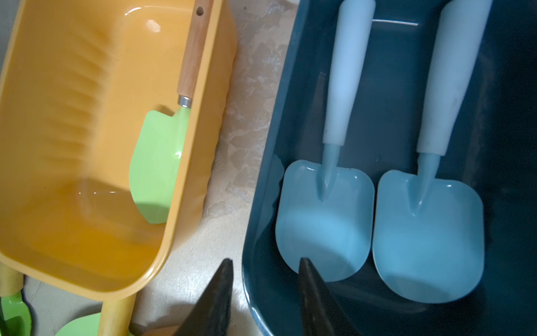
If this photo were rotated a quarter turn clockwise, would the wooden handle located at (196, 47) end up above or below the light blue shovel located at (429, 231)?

above

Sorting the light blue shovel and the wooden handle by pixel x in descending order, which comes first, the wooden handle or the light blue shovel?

the light blue shovel

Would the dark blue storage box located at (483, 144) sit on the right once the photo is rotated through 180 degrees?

no

